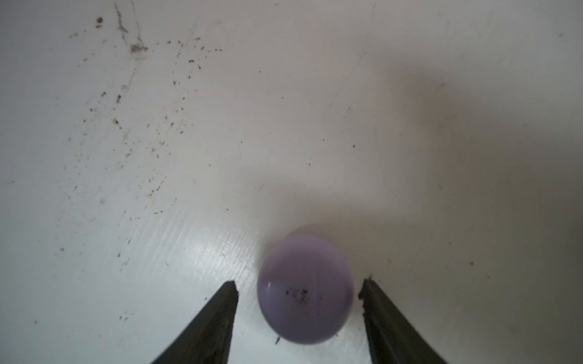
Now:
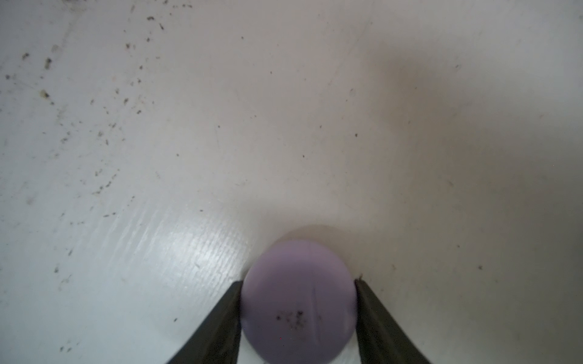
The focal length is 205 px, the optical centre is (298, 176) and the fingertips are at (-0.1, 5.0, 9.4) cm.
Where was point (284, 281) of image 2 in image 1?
[292, 264]
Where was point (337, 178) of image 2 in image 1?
[338, 183]
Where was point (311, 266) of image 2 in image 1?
[314, 253]
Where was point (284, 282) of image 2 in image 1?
[292, 265]
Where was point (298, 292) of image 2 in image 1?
[304, 273]
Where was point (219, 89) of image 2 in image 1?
[242, 112]
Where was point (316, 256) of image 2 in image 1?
[318, 246]
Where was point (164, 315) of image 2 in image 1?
[196, 294]
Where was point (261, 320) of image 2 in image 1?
[273, 293]
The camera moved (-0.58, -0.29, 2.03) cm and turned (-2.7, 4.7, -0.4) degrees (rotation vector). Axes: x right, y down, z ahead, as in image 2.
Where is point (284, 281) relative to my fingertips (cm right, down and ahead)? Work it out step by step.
Match in image 1: (292, 264)
Lens distortion: small
Corrected for the turn = (292, 264) rotated by (2.7, -4.7, 0.4) degrees = (275, 253)
Disparity in y = 253 - 281 = -28 px
Pixels from centre = 253 - 176 = 77 px
Depth = (focal length * move down - pixels from centre * move ahead) / disparity = (205 * (-0.29) - 77 * 2.03) / (-28) = (-59.45 - 156.31) / (-28) = -215.76 / (-28) = 7.7 cm
Right of the camera ≈ -0.5 cm
Down from the camera ≈ 3.7 cm
From the fingertips = (right, down, depth) - fingertips = (-0.5, 3.7, 7.7) - (-0.1, 5.0, 9.4) = (-0.4, -1.3, -1.7) cm
Would closing now pinch that exact spot? no
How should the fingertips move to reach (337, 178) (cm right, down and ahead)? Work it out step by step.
Match in image 1: (338, 183)
Lens distortion: small
Corrected for the turn = (338, 183) rotated by (2.7, -4.7, 0.4) degrees = (321, 174)
Disparity in x = 321 - 337 = -16 px
Pixels from centre = 321 - 298 = 23 px
Depth = (focal length * move right - pixels from centre * move ahead) / disparity = (205 * (-0.58) - 23 * 2.03) / (-16) = (-118.9 - 46.69) / (-16) = -165.59 / (-16) = 10.3 cm
Right of the camera = (x - centre x) * depth / focal length = (337 - 298) * 10.3 / 205 = 2.0 cm
Down from the camera = (y - centre y) * depth / focal length = (178 - 176) * 10.3 / 205 = 0.1 cm
From the fingertips = (right, down, depth) - fingertips = (2.0, 0.1, 10.3) - (-0.1, 5.0, 9.4) = (2.1, -4.9, 0.9) cm
Would closing now pinch that exact spot? no
